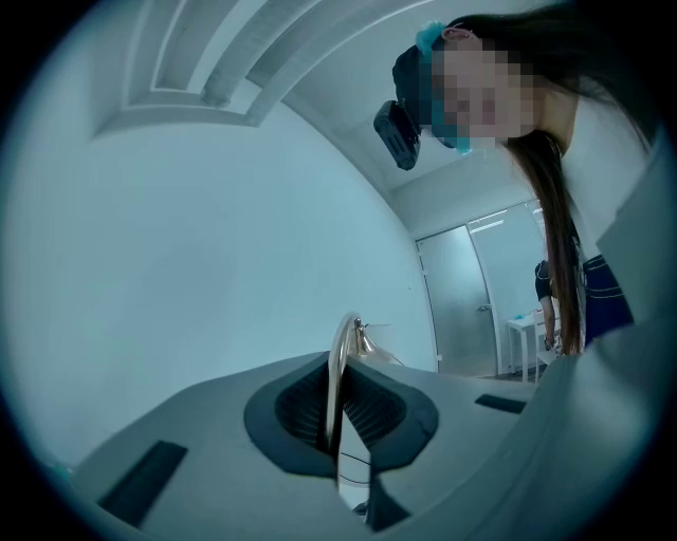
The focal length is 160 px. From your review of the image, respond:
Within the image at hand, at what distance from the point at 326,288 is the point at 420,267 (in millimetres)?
2187

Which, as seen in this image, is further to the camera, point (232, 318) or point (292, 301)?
point (292, 301)

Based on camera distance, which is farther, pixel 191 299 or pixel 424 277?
pixel 424 277

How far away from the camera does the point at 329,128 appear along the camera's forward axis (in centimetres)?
146.3

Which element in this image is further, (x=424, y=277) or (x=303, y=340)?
(x=424, y=277)

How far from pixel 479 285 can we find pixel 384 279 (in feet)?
5.945

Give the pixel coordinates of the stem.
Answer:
[340, 370]

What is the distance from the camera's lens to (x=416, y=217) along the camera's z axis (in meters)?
2.466

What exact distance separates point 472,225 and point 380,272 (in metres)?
2.052

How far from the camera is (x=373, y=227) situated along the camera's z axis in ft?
4.163

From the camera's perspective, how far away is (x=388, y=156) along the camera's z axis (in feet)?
6.811

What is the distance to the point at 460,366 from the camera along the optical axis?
1763 millimetres

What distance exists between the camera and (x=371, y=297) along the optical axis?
3.094ft

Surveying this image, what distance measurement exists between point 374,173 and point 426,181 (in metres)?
0.984

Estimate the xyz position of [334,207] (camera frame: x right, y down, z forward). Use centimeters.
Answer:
(-2.3, -36.3, 87.7)

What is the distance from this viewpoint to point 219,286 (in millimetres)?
354

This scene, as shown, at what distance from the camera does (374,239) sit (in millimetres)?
1214

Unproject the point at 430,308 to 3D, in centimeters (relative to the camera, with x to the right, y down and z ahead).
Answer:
(138.2, 56.8, 219.6)
